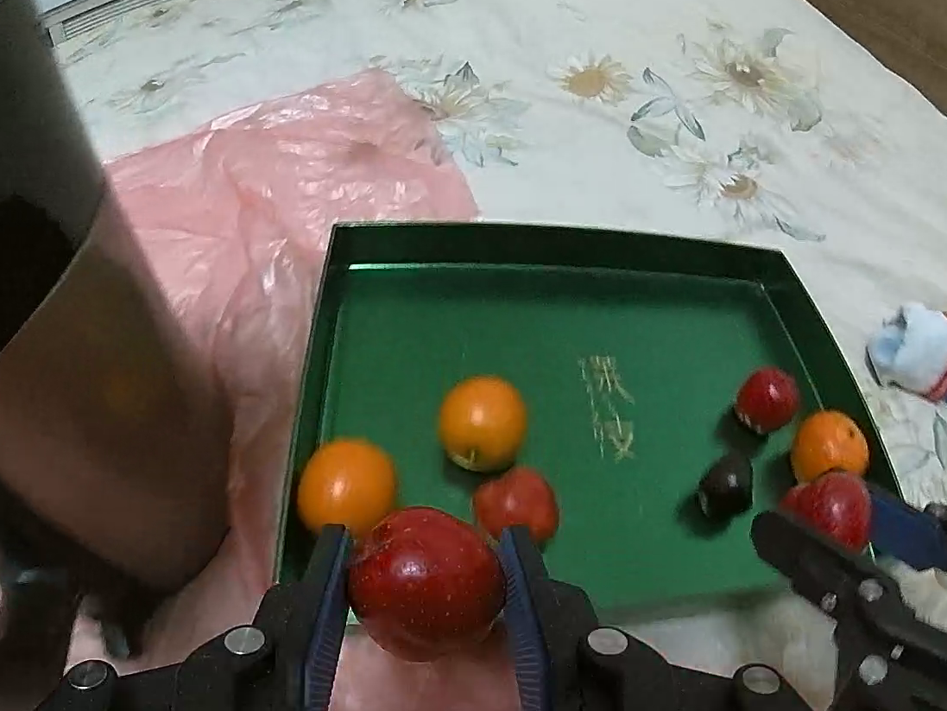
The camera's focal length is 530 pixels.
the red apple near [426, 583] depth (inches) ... 3.8
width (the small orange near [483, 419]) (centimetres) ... 3.7
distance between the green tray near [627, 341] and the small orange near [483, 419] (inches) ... 4.7
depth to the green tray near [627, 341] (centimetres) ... 27.9
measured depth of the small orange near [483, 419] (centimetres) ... 21.2
